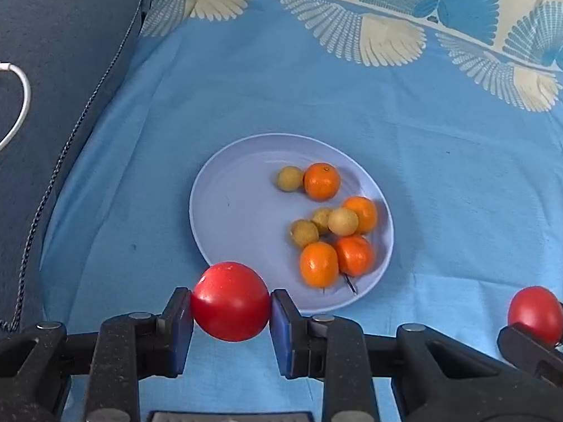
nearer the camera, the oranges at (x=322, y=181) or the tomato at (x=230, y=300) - the tomato
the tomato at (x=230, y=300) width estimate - 0.027 m
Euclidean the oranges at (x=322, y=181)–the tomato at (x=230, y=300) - 0.279 m
